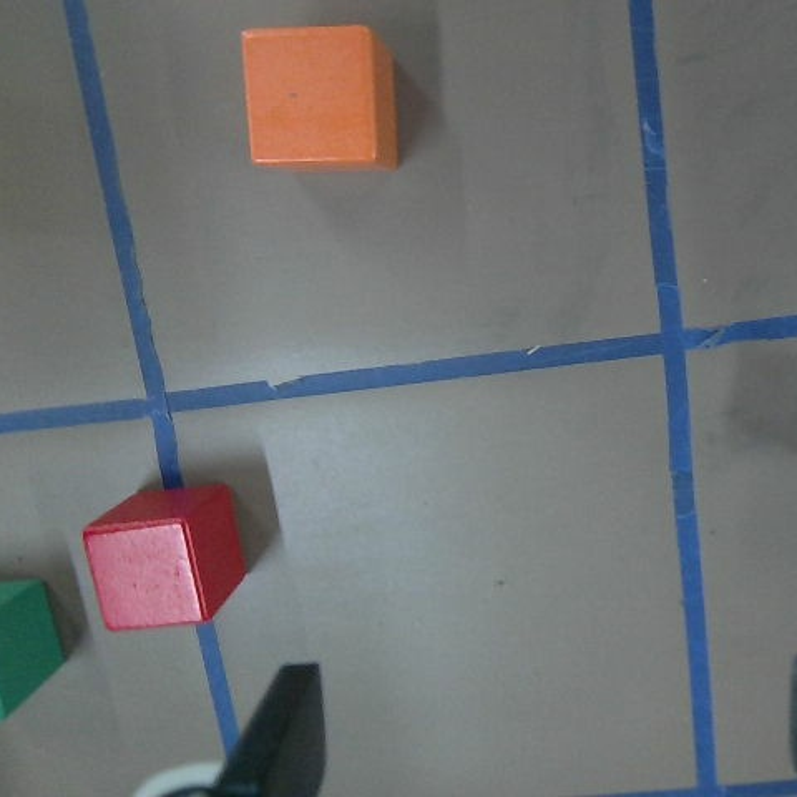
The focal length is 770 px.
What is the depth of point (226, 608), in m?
0.393
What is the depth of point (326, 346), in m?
0.361
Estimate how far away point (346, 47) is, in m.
0.286
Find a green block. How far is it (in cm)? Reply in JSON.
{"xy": [10, 643], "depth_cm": 36.5}
